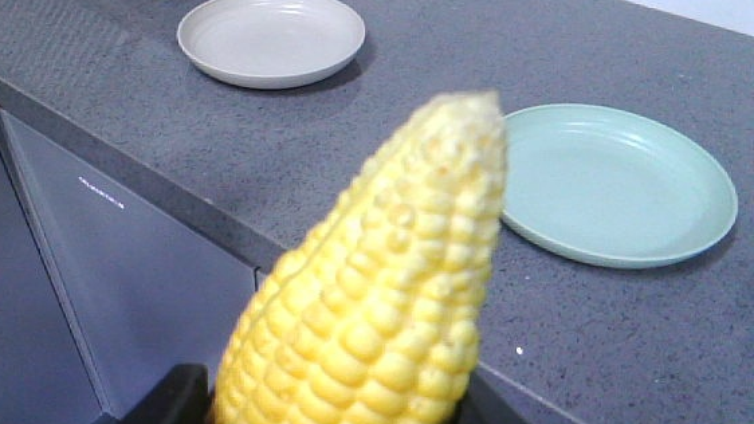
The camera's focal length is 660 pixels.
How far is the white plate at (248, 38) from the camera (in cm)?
72.7
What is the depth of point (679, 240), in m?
0.53
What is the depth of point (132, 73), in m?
0.72
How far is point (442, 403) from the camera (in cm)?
9.6
